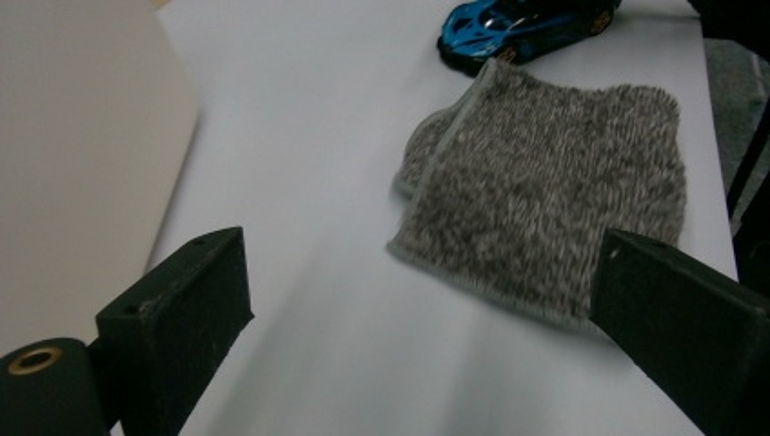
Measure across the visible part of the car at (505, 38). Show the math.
Physical span ≈ 12.1 cm
Edges: (440, 38), (589, 38)
Span in the image = 589 - 440 = 149 px
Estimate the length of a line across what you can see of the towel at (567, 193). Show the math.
Physical span ≈ 14.6 cm
Edges: (409, 141), (680, 231)
Span in the image = √((680 - 409)² + (231 - 141)²) = 286 px
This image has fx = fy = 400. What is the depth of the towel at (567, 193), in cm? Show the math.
Depth = focal length × physical span / span in the image = 400 × 14.6 / 286 = 20.4 cm
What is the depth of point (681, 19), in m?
0.319
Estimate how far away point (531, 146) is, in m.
0.234
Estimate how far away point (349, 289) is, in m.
0.205
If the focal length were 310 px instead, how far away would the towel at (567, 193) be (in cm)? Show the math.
Depth = focal length × physical span / span in the image = 310 × 14.6 / 286 = 15.8 cm
